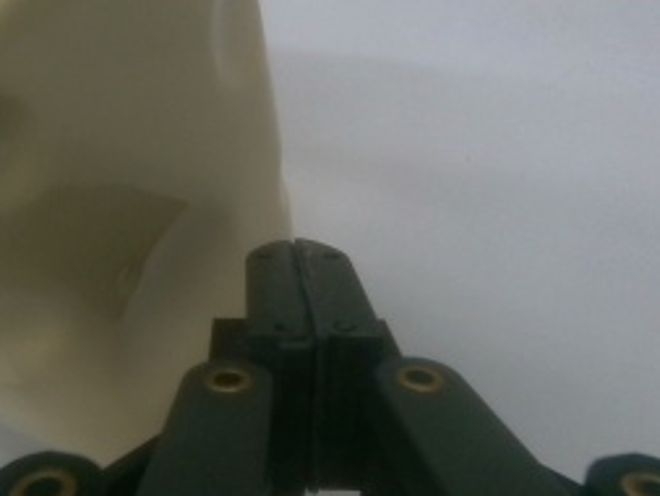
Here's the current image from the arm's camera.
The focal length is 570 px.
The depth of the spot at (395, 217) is 6.7 inches.
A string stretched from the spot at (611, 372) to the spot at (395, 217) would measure 2.6 inches.
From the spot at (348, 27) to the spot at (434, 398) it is 7.2 inches.
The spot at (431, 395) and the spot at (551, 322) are 3.6 inches apart.
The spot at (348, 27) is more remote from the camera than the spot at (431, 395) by 6.0 inches.
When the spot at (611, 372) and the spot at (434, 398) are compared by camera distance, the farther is the spot at (611, 372).
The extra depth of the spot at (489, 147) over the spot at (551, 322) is 1.3 inches.
